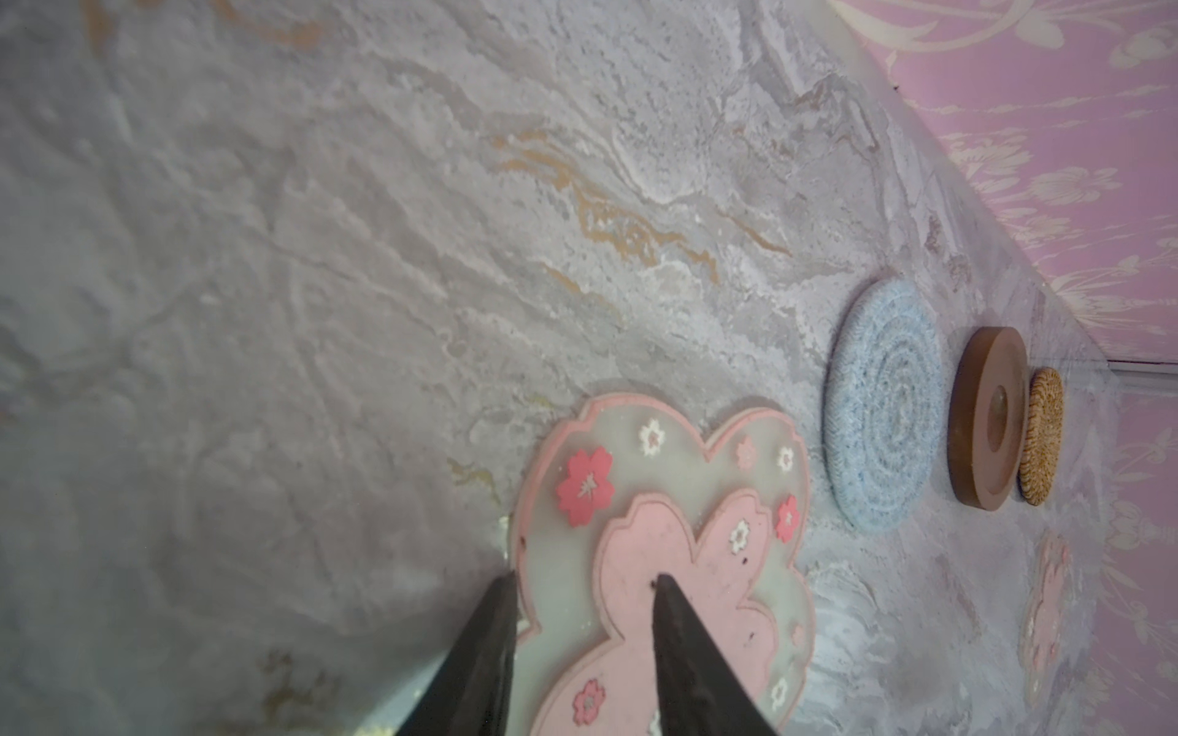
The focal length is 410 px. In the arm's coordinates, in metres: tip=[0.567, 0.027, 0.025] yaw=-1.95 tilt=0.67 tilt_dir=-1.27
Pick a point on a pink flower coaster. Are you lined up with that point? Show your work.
Pink flower coaster: at (640, 502)
Going straight down, the gripper lands at: (554, 572)
Gap right in the picture ≈ 0.027 m
Gap up in the picture ≈ 0.012 m
Picture right, in the arm's axes = (cos(yaw), sin(yaw)) = (cos(-1.95), sin(-1.95)) = (-0.370, -0.929)
Picture up, in the arm's axes = (-sin(yaw), cos(yaw)) = (0.929, -0.370)
Move = gap right × picture right + gap up × picture up = 0.027 × (-0.370, -0.929) + 0.012 × (0.929, -0.370) = (0.001, -0.030) m
Target = tip + move = (0.567, 0.027) + (0.001, -0.030) = (0.568, -0.003) m
Distance to move = √(0.001² + (-0.030)²) = 0.030 m
Lined up (within 0.02 m)? 0.030 ≥ 0.02, so no
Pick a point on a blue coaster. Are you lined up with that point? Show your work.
Blue coaster: at (885, 387)
Going straight down, the gripper lands at: (554, 572)
Gap right in the picture ≈ 0.162 m
Gap up in the picture ≈ 0.034 m
Picture right, in the arm's axes = (cos(yaw), sin(yaw)) = (cos(-1.95), sin(-1.95)) = (-0.370, -0.929)
Picture up, in the arm's axes = (-sin(yaw), cos(yaw)) = (0.929, -0.370)
Move = gap right × picture right + gap up × picture up = 0.162 × (-0.370, -0.929) + 0.034 × (0.929, -0.370) = (-0.028, -0.163) m
Target = tip + move = (0.567, 0.027) + (-0.028, -0.163) = (0.539, -0.136) m
Distance to move = √((-0.028)² + (-0.163)²) = 0.165 m
Lined up (within 0.02 m)? 0.165 ≥ 0.02, so no
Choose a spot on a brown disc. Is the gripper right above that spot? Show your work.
Brown disc: at (988, 405)
Going straight down, the gripper lands at: (554, 572)
Gap right in the picture ≈ 0.298 m
Gap up in the picture ≈ 0.014 m
Picture right, in the arm's axes = (cos(yaw), sin(yaw)) = (cos(-1.95), sin(-1.95)) = (-0.370, -0.929)
Picture up, in the arm's axes = (-sin(yaw), cos(yaw)) = (0.929, -0.370)
Move = gap right × picture right + gap up × picture up = 0.298 × (-0.370, -0.929) + 0.014 × (0.929, -0.370) = (-0.097, -0.282) m
Target = tip + move = (0.567, 0.027) + (-0.097, -0.282) = (0.470, -0.255) m
Distance to move = √((-0.097)² + (-0.282)²) = 0.298 m
Lined up (within 0.02 m)? 0.298 ≥ 0.02, so no
